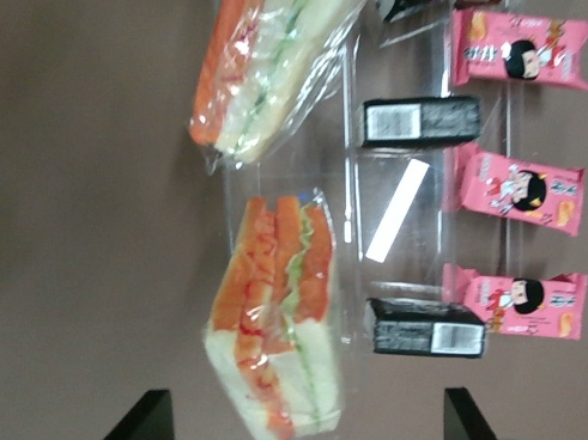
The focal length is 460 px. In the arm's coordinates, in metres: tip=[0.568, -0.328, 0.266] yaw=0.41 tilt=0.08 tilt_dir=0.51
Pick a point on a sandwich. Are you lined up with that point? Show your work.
Sandwich: pixel (277, 336)
Where the gripper would land: (312, 357)
Offset right in the image ≈ -0.012 m
Offset up in the image ≈ 0.012 m
Image right, in the arm's axes = (cos(yaw), sin(yaw)) = (cos(0.41), sin(0.41)) = (0.917, 0.399)
Image up, in the arm's axes = (-sin(yaw), cos(yaw)) = (-0.399, 0.917)
Move = offset right * image right + offset up * image up = -0.012 * (0.917, 0.399) + 0.012 * (-0.399, 0.917) = (-0.016, 0.006) m
New position = tip + move = (0.568, -0.328) + (-0.016, 0.006) = (0.552, -0.322) m
Distance to move = sqrt((-0.016)^2 + 0.006^2) = 0.017 m
Lined up (within 0.02 m)? 0.017 < 0.02, so yes
